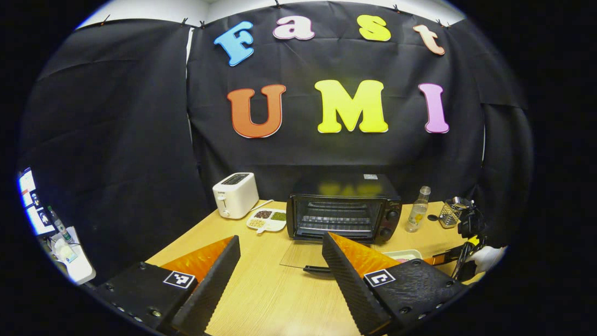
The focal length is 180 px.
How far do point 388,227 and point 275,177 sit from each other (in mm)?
565

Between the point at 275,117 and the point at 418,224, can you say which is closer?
the point at 418,224

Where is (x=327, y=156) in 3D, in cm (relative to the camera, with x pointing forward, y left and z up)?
(79.1, -13.2, 5.8)

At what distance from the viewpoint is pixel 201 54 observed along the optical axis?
648 millimetres

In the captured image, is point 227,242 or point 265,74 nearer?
point 227,242

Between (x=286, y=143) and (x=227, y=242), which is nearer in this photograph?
(x=227, y=242)

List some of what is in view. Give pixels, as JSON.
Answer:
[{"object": "oven", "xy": [344, 206]}]

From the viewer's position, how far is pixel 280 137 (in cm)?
79.9

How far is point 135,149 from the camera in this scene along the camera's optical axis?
486mm

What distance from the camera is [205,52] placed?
0.652 metres

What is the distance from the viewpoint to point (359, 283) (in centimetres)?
7.0

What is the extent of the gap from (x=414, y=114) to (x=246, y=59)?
889mm

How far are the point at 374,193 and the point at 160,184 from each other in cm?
85.7

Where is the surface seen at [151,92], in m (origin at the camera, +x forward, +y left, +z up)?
(0.498, 0.650, 0.386)

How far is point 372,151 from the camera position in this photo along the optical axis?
75.0cm

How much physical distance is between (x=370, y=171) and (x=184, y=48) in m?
1.223

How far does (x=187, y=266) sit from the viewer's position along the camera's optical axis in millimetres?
77

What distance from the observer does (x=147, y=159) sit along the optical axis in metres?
0.544
